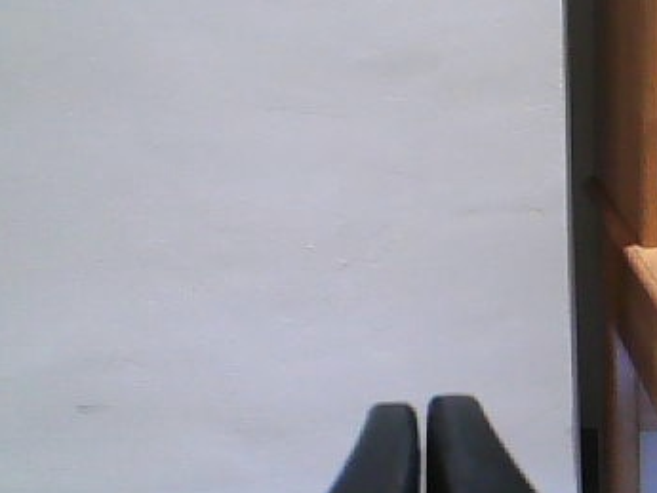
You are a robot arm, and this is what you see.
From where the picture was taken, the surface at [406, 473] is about 9.7 centimetres away.
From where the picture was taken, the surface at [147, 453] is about 94.3 centimetres away.
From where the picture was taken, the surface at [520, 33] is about 77.2 centimetres away.
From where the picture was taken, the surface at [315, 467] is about 93.2 centimetres away.
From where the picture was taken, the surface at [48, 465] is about 95.8 centimetres away.
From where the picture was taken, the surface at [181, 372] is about 90.9 centimetres away.
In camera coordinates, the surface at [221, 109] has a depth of 82.0 centimetres.
